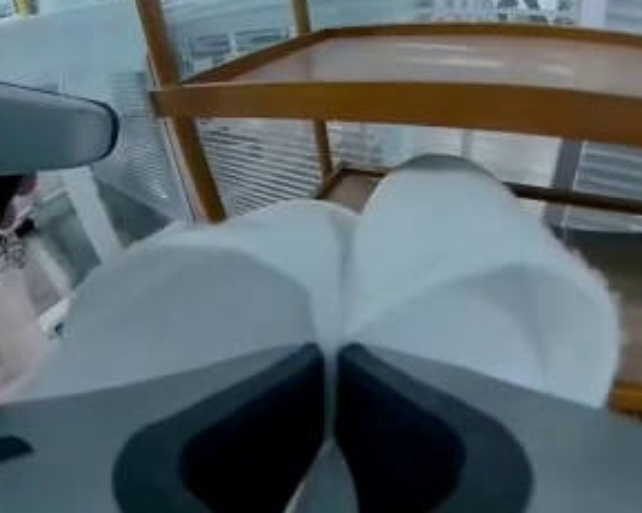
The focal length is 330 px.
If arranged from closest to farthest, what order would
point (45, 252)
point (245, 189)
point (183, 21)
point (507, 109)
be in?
point (507, 109) → point (183, 21) → point (245, 189) → point (45, 252)

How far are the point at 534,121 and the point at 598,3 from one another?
0.39m

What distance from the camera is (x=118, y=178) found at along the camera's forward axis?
56.84 inches

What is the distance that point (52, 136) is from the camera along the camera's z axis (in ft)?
0.30

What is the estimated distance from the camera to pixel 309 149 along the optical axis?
2.432ft

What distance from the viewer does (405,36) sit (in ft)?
1.09

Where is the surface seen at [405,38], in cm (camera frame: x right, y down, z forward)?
(9.7, -24.5, 32.0)

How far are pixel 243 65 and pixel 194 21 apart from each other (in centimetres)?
59.9

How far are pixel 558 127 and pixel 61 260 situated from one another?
1570 millimetres

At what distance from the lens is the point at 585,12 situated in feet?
0.92

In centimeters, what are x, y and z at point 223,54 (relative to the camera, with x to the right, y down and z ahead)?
(-24.4, -47.9, 69.3)

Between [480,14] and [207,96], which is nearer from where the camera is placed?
[207,96]

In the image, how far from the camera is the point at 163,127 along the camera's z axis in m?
0.97

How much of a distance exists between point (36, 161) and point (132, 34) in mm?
816

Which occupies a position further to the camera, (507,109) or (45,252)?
(45,252)

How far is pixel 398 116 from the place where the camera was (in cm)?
14.6

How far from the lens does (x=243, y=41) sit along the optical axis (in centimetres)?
64.0
